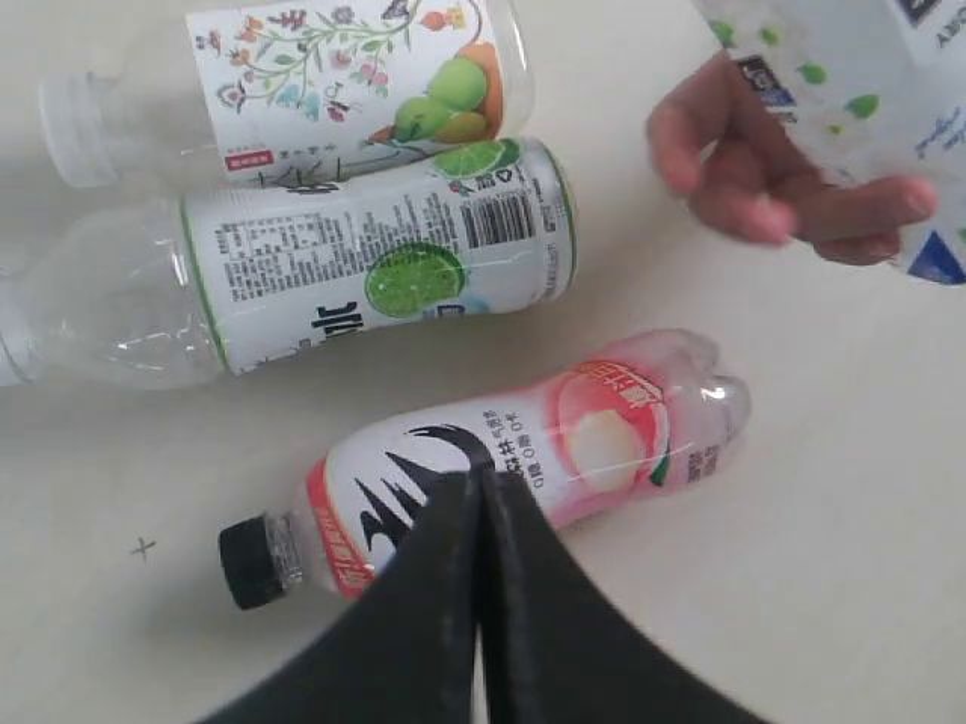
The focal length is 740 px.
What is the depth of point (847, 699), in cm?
35.1
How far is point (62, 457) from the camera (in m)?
0.29
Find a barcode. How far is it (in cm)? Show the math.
Pixel: (501, 219)
Edges: (466, 226), (531, 214)
Apparent span = √((531 − 466)² + (226 − 214)²) = 66 px
Actual span ≈ 2.5 cm
Depth = focal length × actual span ÷ apparent span = 740 × 2.5 ÷ 66 = 28.0 cm
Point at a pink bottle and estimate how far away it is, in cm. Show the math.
Pixel: (639, 421)
Edges: (223, 557), (742, 384)
Apparent span = √((742 − 223)² + (557 − 384)²) = 547 px
Actual span ≈ 20.6 cm
Depth = focal length × actual span ÷ apparent span = 740 × 20.6 ÷ 547 = 27.9 cm
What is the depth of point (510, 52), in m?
0.29
